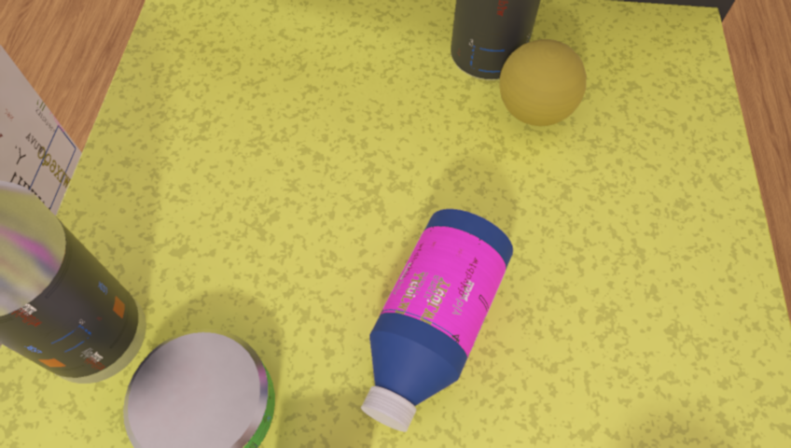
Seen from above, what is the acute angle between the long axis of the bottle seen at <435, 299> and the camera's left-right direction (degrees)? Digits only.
64
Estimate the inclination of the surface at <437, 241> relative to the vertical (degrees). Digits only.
59
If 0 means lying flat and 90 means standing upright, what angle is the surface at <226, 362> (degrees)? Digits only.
0
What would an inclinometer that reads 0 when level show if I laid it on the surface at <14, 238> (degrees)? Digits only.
63
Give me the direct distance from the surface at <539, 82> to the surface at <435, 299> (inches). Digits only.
7.5
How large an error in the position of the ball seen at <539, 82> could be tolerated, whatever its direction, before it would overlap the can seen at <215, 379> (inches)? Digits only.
10.3
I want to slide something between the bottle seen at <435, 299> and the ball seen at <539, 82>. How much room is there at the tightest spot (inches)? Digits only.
4.6
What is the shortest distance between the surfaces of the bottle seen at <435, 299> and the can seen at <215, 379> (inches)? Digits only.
2.2
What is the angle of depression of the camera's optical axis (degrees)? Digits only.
61
